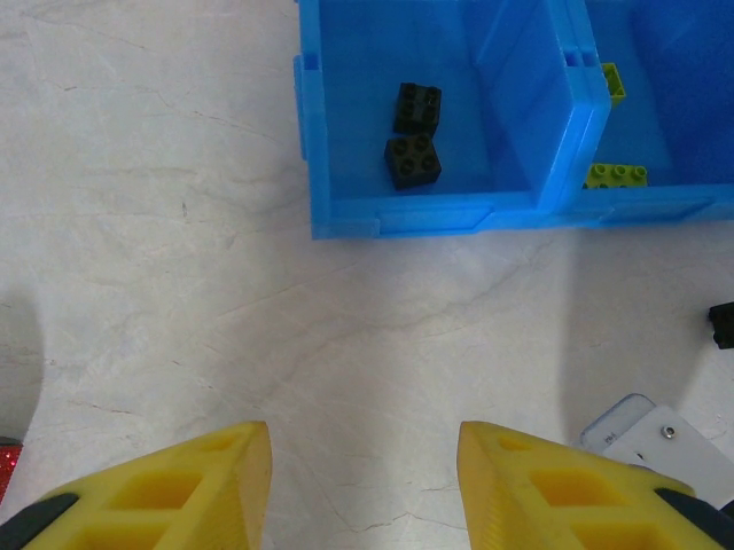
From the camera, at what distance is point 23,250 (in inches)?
11.94

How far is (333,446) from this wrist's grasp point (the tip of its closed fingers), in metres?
0.207

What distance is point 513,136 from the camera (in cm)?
30.7

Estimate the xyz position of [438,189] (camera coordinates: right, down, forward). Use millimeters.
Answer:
(59, -65, 337)

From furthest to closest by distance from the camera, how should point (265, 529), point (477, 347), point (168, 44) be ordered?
point (168, 44)
point (477, 347)
point (265, 529)

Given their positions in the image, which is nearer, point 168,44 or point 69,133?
point 69,133

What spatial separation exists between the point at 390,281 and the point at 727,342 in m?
0.242

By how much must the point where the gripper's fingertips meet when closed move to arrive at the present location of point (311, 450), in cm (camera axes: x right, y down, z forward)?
(-3.2, 7.5, 19.1)

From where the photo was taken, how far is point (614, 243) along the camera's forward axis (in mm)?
341

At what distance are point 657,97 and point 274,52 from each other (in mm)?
321

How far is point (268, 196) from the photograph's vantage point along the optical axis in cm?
32.9

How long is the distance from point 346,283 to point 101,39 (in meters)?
0.278

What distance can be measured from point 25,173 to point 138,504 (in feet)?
1.119

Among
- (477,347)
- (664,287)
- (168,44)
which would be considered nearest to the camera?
(477,347)

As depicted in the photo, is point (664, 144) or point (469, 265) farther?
point (664, 144)

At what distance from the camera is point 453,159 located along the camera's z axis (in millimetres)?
345

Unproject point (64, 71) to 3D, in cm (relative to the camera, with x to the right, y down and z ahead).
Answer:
(-22.8, -15.8, 34.3)

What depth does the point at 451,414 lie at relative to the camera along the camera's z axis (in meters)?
0.297

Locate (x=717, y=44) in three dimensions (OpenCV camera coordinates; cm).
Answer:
(25.8, -16.8, 32.3)

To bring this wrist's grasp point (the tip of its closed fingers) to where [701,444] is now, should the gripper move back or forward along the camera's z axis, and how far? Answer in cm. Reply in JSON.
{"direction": "forward", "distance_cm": 9.1}

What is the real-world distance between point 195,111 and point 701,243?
0.404 m

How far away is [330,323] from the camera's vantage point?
1.006 ft

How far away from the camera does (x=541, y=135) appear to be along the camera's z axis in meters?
0.269

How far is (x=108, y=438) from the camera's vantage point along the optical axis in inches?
10.85

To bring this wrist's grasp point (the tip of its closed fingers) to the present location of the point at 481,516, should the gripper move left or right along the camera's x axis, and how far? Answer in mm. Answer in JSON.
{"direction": "right", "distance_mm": 21}

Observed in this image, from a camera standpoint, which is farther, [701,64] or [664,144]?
[664,144]

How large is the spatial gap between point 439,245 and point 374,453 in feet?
0.491
